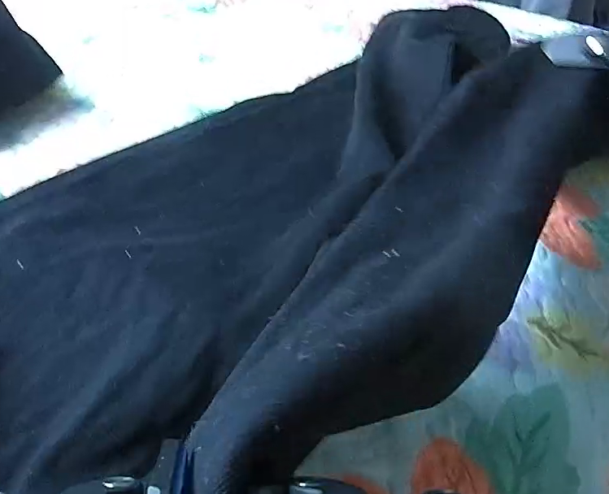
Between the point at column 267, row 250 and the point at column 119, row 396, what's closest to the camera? The point at column 119, row 396
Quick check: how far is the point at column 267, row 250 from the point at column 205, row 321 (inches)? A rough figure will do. 3 inches
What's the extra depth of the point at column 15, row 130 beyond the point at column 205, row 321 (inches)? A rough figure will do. 6 inches
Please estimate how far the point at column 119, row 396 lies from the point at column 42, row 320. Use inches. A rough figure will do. 3 inches
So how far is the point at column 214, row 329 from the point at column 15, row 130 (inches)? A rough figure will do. 12 inches
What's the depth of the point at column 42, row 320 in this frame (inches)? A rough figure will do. 12 inches
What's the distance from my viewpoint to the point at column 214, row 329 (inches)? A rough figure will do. 12 inches
